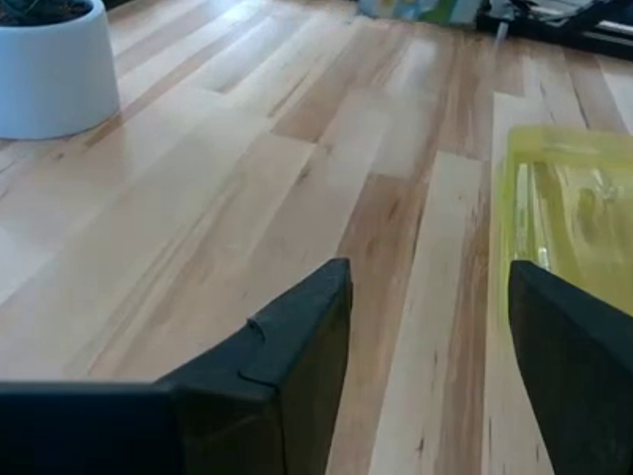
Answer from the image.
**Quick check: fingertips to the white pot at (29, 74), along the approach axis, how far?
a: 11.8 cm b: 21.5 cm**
b: 21.5 cm

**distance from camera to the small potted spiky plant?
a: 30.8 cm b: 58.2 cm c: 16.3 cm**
a: 30.8 cm

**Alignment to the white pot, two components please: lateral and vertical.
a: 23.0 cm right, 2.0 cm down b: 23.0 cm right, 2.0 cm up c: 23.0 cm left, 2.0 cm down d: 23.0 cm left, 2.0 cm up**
d: 23.0 cm left, 2.0 cm up

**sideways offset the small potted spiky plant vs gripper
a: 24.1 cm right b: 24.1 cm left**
b: 24.1 cm left

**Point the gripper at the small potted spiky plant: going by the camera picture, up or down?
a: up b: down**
a: up

